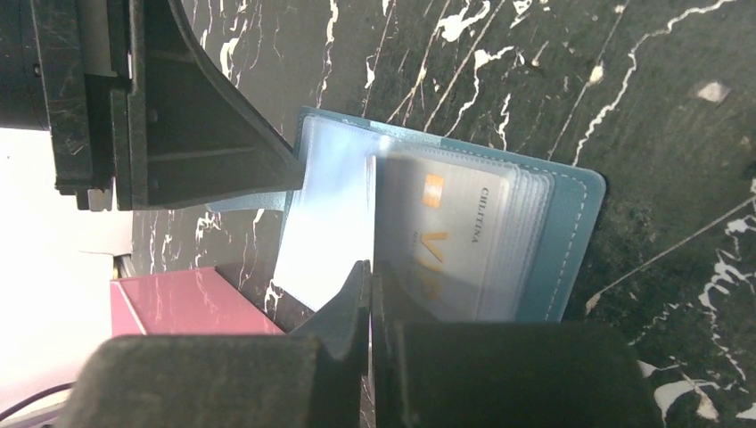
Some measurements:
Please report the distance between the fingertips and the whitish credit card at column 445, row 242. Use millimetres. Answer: 35
